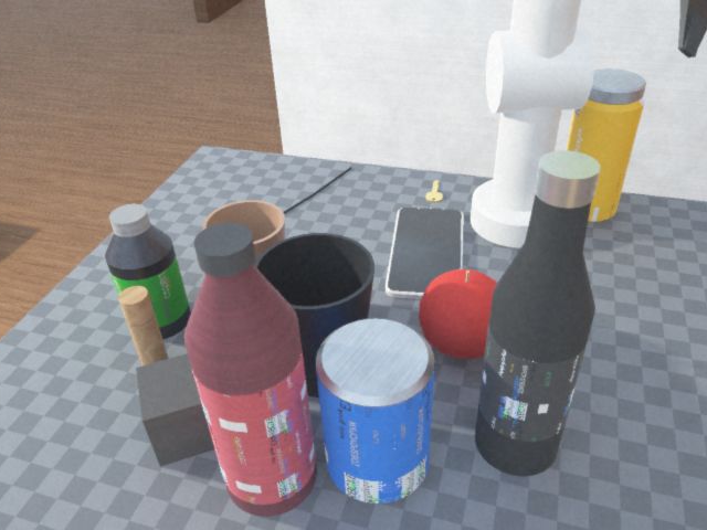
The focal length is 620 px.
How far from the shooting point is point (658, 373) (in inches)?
20.10

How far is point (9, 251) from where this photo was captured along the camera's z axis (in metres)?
1.785

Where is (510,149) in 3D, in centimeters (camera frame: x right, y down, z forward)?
(15.3, -11.2, 60.7)

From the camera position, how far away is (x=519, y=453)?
16.76 inches

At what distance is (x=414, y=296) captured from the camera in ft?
1.938

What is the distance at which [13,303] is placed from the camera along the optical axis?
160.0 cm

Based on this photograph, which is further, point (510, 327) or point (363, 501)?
point (363, 501)

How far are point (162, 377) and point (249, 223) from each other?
0.159 metres

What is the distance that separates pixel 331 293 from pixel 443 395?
0.404ft

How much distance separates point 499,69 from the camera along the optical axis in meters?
0.556

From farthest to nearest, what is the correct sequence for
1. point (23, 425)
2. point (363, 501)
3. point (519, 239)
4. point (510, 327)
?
point (519, 239) → point (23, 425) → point (363, 501) → point (510, 327)

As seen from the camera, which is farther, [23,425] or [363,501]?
[23,425]

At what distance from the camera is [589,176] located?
0.313m

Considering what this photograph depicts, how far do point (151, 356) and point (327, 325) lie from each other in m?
0.168

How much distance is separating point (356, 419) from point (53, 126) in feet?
8.114

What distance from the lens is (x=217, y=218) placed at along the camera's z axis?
0.532 metres

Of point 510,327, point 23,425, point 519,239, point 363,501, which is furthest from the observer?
point 519,239

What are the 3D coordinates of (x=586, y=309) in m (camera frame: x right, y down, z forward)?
(0.133, 0.026, 0.359)

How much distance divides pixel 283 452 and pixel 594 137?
1.435ft

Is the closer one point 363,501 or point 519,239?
point 363,501

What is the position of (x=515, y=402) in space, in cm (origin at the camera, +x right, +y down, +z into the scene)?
(10.3, 8.7, 39.8)

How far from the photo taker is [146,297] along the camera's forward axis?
1.594ft

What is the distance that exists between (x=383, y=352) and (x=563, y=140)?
0.738m
